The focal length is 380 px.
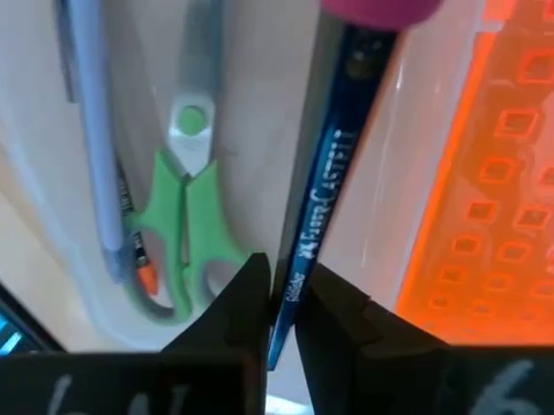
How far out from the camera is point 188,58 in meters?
0.126

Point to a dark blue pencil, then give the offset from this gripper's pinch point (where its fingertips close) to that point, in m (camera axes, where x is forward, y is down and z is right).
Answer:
[323,197], offset (-0.048, -0.020, 0.006)

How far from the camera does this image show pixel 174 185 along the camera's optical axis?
0.144 meters

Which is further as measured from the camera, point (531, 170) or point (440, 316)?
point (440, 316)

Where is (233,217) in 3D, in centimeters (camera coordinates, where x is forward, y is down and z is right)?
(16.7, 0.4, -1.9)

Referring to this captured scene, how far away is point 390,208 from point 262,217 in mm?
52

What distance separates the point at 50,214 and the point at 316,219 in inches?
7.14

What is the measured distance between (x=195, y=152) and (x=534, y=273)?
0.463 ft

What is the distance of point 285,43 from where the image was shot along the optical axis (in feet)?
0.389

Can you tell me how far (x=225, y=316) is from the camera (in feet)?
0.227

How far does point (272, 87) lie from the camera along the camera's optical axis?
128 mm

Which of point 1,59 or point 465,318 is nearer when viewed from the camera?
point 1,59

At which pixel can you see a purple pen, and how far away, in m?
(92,150), 0.133 m

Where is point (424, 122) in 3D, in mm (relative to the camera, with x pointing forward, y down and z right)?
(128, -28, 48)

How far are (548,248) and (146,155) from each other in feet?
0.524

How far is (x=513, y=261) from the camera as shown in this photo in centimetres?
15.5

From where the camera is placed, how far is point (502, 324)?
17.7cm

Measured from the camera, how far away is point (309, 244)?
0.231 feet

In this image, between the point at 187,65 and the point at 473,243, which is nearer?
the point at 187,65
